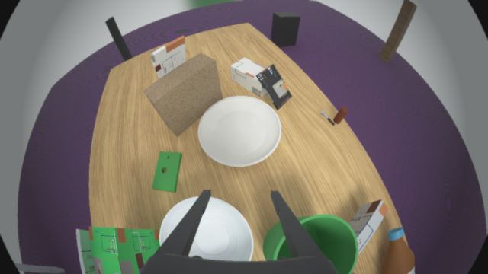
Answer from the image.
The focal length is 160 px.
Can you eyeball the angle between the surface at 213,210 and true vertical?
35°

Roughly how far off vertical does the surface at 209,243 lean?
90°

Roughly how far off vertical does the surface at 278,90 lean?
47°

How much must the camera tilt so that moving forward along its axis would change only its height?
29°

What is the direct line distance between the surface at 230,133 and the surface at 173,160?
11.2 cm

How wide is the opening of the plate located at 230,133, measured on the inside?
13.9 cm

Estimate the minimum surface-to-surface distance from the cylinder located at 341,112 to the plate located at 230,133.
12.2 cm

